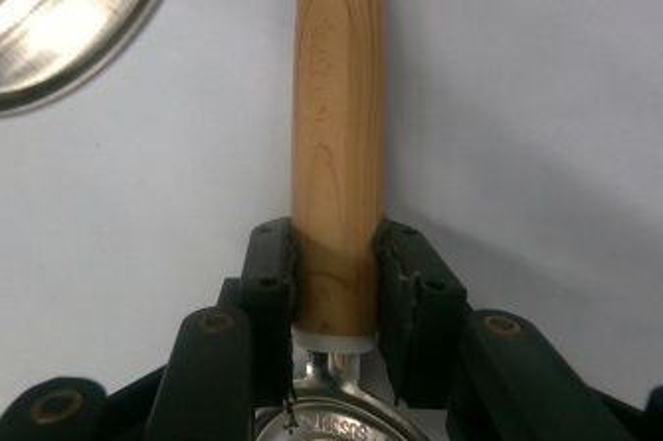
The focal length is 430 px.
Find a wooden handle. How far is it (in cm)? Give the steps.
Pixel: (339, 84)
Edge pixels: (294, 167), (381, 169)
Size in pixels = sqrt((381 - 294)^2 + (169 - 167)^2) = 87 px
Actual size ≈ 1.9 cm
Distance from the camera = focal length * actual size / size in pixels = 430 * 1.9 / 87 = 9.4 cm
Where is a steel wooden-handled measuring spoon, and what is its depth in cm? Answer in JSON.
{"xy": [351, 438], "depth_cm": 9.0}
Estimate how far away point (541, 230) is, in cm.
10.7
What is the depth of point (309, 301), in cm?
9.2
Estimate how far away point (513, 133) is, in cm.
11.0
